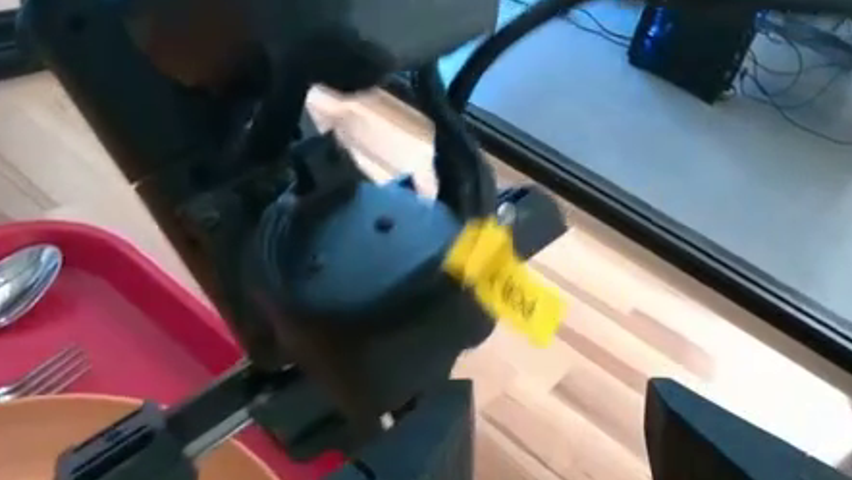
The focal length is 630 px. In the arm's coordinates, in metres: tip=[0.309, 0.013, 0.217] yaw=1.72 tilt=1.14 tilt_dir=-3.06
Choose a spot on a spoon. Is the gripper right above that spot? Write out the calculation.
Spoon: at (6, 288)
Where the gripper would land: below the image
Offset right in the image ≈ -0.278 m
Offset up in the image ≈ 0.196 m
Image right, in the arm's axes = (cos(yaw), sin(yaw)) = (cos(1.72), sin(1.72)) = (-0.149, 0.989)
Image up, in the arm's axes = (-sin(yaw), cos(yaw)) = (-0.989, -0.149)
Move = offset right · image right + offset up · image up = -0.278 · (-0.149, 0.989) + 0.196 · (-0.989, -0.149) = (-0.152, -0.304) m
New position = tip + move = (0.309, 0.013) + (-0.152, -0.304) = (0.157, -0.291) m
Length of the move = √((-0.152)² + (-0.304)²) = 0.340 m
Lined up (within 0.02 m)? 0.340 ≥ 0.02, so no
